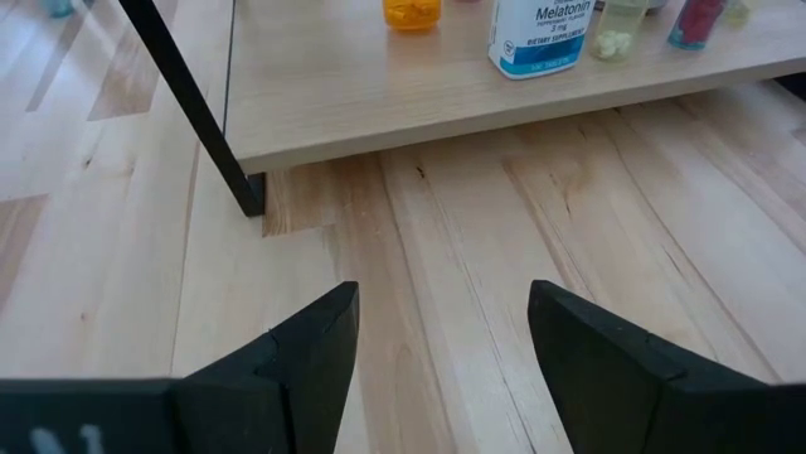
### As viewed from the wrist camera, by how much is the yellowish bottle near <407, 19> above or below the gripper's line? I need it in cm. No need to be exact.
9 cm up

### Tell me whether the jaws would still fall short of the yellowish bottle near <407, 19> once pushed 10 cm along their axis.
yes

### Distance, please: fingertips to the white bottle near <538, 29>. I need it in cm. No need to be exact.
~17 cm

### Is the gripper more to the left than the yellowish bottle near <407, 19> is?
no

